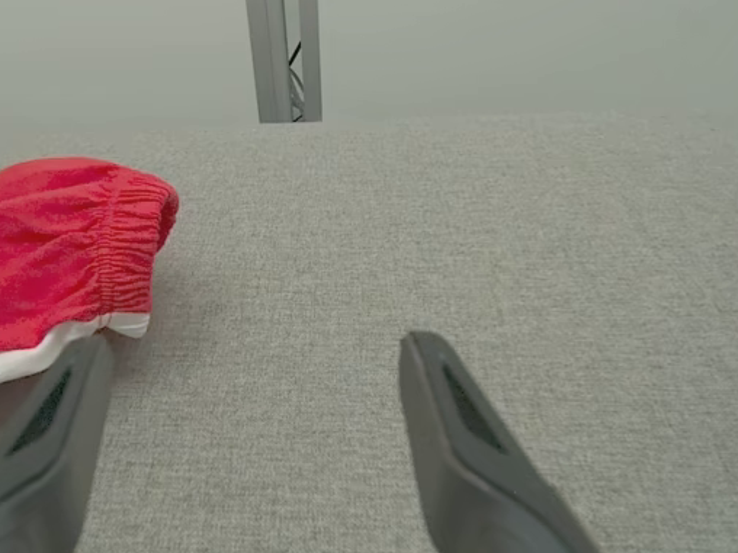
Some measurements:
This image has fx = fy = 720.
What is the depth value of the desk located at (404, 221) in cm? A rough figure will do. Tell me briefly.
Looking through the camera, the desk located at (404, 221) is about 31 cm away.
The desk located at (404, 221) from pixel (651, 502), distance in cm? A rough figure will do. Tell me briefly.
Between the desk located at (404, 221) and pixel (651, 502), the distance is 15 cm.
Pixel (315, 171) is how far from the camera in cm? A rough figure will do. Tell me briefly.
The range from the camera to pixel (315, 171) is 36 cm.
